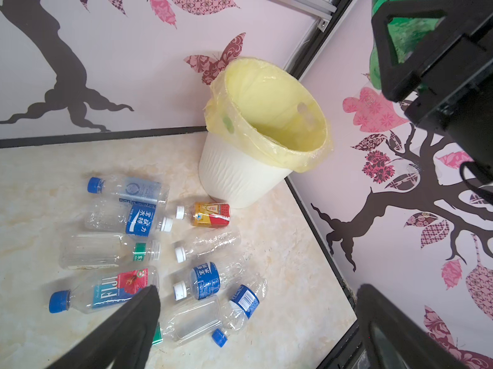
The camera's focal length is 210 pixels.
Q1. Seen in this image, does the red-gold label seen at (210, 214) lie right or left of the gripper?
A1. Left.

Q2. Need to move the gripper away from the white ribbed bucket seen at (238, 175) — which way sideways should it go?
A2. Right.

